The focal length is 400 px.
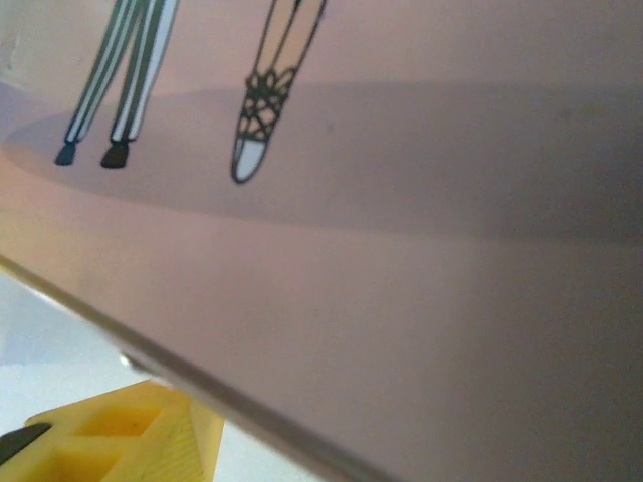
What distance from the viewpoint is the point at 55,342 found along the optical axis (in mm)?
223

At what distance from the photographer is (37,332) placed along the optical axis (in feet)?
0.79

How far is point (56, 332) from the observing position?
0.23 metres
